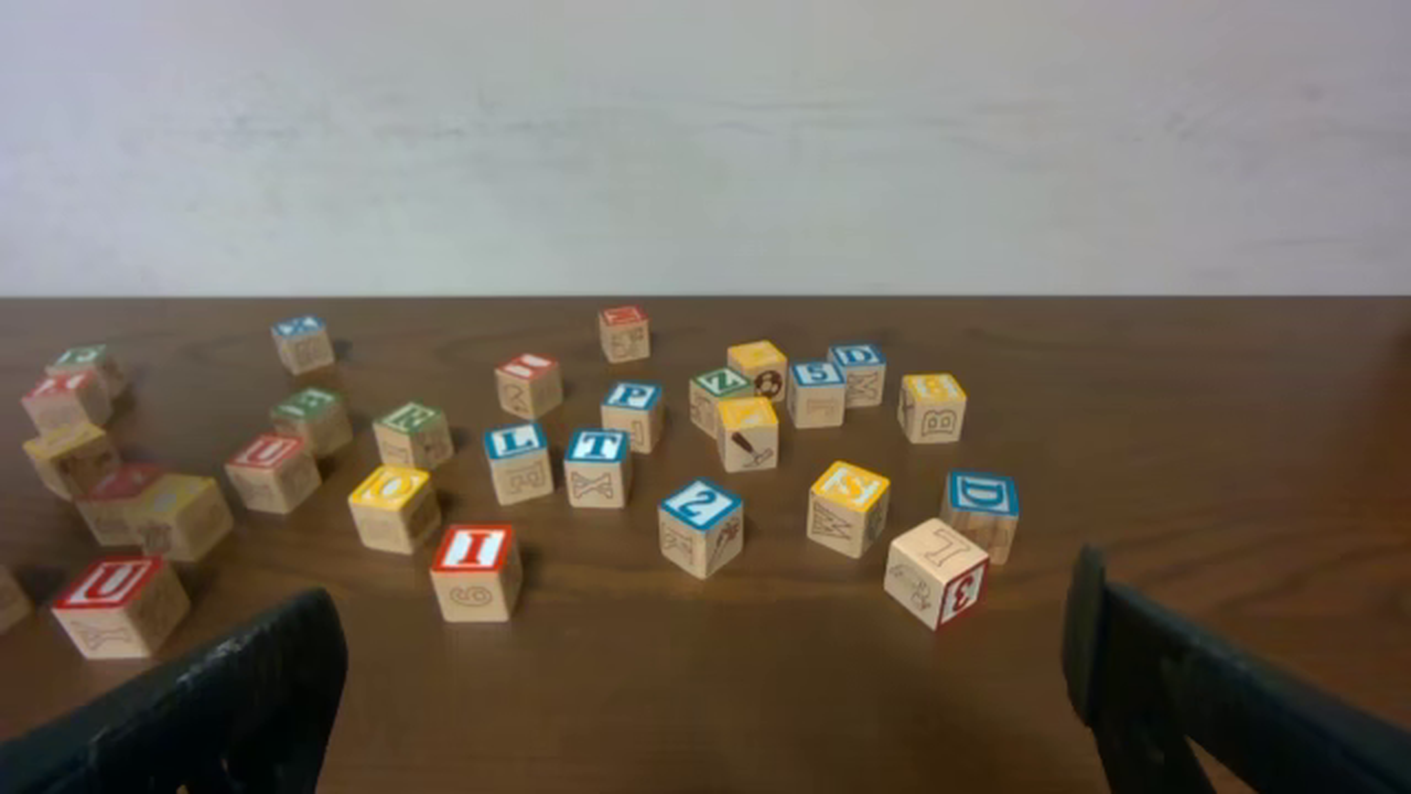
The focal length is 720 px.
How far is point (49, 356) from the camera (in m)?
0.550
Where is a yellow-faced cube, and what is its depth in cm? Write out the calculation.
Location: (393, 506)
Edges: (394, 466), (394, 550)
Apparent size = 550 − 466 = 84 px
Actual size ≈ 4.1 cm
Depth = focal length × actual size ÷ apparent size = 720 × 4.1 ÷ 84 = 35.1 cm
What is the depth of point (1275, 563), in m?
0.341
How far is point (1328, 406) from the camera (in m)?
0.459
